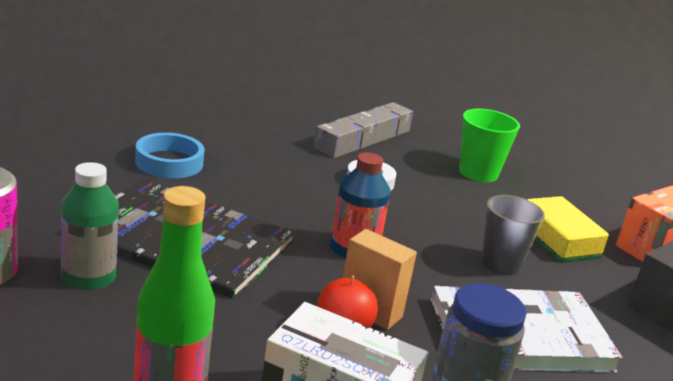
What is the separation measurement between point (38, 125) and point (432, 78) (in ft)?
2.441

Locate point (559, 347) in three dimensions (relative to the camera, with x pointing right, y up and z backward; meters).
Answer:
(0.233, -0.163, -0.926)

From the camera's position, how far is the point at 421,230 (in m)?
1.147

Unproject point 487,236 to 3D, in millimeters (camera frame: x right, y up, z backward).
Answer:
(182, -56, -1069)

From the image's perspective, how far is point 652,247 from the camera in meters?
1.142

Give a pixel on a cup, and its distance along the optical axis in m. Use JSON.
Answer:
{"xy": [486, 144], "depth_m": 1.268}

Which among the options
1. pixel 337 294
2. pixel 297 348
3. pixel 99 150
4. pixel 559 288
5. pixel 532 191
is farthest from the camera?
pixel 532 191

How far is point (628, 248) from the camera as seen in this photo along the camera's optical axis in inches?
46.13

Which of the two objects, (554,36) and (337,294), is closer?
(337,294)

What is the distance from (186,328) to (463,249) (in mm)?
518

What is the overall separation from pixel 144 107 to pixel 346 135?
320mm

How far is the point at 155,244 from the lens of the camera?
1003 mm

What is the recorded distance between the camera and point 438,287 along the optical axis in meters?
0.994

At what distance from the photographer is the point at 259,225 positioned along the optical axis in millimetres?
1074

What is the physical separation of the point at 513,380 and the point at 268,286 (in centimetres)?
28.1

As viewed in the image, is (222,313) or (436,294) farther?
(436,294)

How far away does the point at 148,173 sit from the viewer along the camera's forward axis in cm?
117.5

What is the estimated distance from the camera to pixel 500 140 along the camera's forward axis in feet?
4.146
